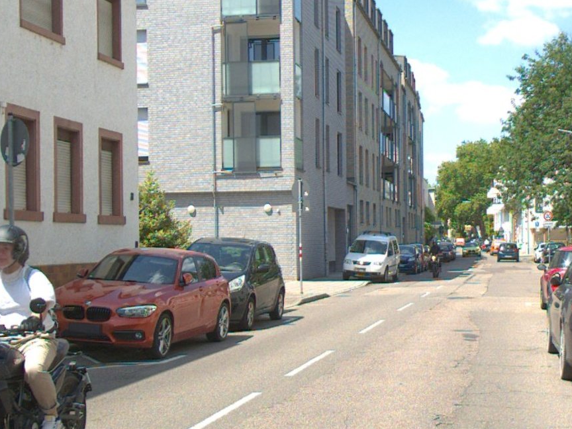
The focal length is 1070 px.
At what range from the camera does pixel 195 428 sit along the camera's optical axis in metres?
8.45

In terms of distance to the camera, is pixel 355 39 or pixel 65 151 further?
pixel 355 39

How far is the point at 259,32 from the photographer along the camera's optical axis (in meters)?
43.0

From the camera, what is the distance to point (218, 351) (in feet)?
49.4

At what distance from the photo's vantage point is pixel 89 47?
70.1 ft

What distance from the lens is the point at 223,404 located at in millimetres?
9738

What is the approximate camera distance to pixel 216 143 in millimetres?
41217

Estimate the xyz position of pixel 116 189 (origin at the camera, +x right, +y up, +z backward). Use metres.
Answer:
(-3.60, 0.51, -23.05)

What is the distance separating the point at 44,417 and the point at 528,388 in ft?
17.4

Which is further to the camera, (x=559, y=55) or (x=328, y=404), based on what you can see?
(x=559, y=55)

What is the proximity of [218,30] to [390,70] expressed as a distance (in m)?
36.2

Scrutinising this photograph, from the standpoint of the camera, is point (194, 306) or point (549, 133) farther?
point (549, 133)

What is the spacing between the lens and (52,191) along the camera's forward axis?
19.7 meters

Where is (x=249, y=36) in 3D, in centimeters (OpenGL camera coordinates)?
(-143, 679, -4315)

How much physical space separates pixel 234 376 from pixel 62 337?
4.62 meters

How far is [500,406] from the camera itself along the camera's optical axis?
9.48 m

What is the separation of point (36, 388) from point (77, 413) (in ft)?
1.30

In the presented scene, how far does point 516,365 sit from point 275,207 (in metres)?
28.2

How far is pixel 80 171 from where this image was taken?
21.0m

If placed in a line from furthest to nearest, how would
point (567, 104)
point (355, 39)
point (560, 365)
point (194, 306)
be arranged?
point (567, 104) > point (355, 39) > point (194, 306) > point (560, 365)

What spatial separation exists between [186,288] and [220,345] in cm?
101

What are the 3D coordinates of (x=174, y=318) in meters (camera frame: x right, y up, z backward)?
(-1.60, -1.43, -15.50)

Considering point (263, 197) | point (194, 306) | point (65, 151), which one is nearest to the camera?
point (194, 306)
